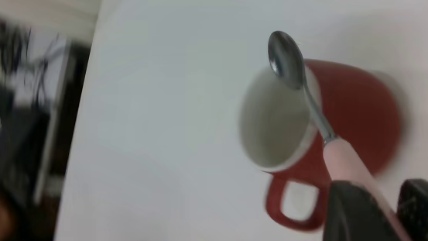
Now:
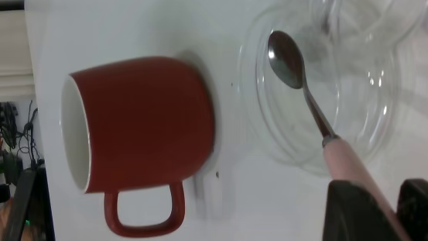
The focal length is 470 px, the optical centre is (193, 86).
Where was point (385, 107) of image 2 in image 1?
out of view
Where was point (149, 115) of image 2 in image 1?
[359, 123]
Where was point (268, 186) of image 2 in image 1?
out of view
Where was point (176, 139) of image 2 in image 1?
[369, 153]
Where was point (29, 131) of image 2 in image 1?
[41, 66]
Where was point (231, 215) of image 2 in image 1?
hidden
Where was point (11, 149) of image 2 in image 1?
[5, 76]
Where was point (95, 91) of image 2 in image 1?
[325, 84]
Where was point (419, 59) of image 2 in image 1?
out of view
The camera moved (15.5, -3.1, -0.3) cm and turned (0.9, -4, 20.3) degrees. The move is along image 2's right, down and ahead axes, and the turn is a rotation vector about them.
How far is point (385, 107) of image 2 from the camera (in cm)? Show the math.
Match in image 1: out of view, so can't triangulate
Depth ~ 20.0 cm
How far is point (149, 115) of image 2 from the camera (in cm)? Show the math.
Match in image 1: (359, 123)
Lens distortion: small
Without the rotation = (359, 123) rotated by (-0.9, 4, -20.3) degrees = (400, 64)
Shift in x = 400 - 149 = 251 px
Pixels from centre = 400 - 193 = 207 px
Depth = (focal length * move right - pixels from centre * move ahead) / shift = (470 * 15.5 - 207 * (-0.3)) / 251 = (7285 - (-62.1)) / 251 = 7347.1 / 251 = 29.3 cm
